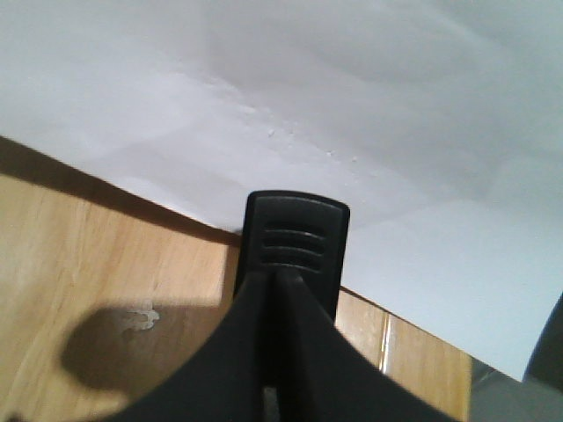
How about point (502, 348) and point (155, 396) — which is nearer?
point (155, 396)

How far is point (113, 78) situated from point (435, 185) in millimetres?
183

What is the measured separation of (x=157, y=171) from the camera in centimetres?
22.6

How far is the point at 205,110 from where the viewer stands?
23.7 cm

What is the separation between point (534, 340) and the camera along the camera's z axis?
20.3cm

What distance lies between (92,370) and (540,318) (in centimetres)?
20.7

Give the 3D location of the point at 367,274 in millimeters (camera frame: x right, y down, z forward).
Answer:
(48, 37, 211)

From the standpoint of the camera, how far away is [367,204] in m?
0.222

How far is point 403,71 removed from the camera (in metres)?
0.247

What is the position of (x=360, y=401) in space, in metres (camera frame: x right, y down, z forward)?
(0.013, 0.029, 0.062)

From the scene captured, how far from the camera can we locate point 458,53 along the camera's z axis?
0.809 ft

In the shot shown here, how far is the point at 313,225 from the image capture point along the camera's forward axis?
0.127m

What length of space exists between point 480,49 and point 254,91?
0.421ft

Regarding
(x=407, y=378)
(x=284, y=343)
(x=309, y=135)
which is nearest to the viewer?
(x=284, y=343)

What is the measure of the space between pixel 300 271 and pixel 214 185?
109mm

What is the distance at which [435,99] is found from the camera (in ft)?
0.789

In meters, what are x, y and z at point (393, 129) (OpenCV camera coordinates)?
(0.068, -0.037, 0.235)

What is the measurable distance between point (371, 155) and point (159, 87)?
0.399 ft

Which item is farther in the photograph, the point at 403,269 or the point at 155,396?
the point at 403,269

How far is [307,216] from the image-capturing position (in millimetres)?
128

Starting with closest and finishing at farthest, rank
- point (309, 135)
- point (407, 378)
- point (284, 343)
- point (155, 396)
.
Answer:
point (155, 396)
point (284, 343)
point (407, 378)
point (309, 135)

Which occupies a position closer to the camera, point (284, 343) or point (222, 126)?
point (284, 343)

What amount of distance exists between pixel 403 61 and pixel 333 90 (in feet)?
0.146
